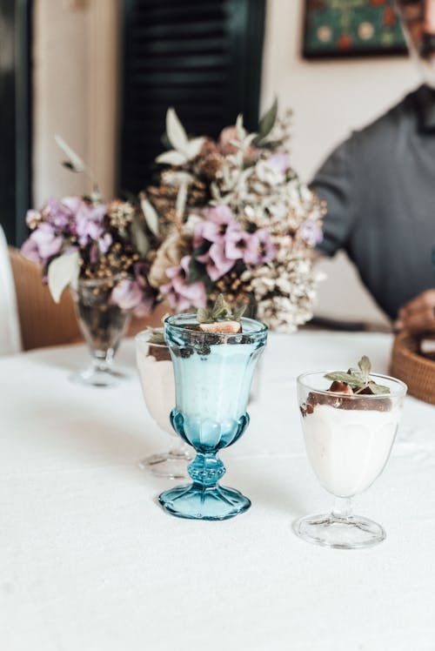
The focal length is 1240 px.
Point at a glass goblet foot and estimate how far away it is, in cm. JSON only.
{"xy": [204, 502], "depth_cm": 97.7}
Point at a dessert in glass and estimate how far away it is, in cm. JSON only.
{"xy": [210, 406], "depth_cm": 95.2}
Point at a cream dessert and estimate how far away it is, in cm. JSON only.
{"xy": [350, 431], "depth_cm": 91.2}
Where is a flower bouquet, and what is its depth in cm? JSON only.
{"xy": [93, 265], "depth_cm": 133.9}
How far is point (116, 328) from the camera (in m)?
1.401
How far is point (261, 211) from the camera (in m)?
1.260
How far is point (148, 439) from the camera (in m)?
1.159
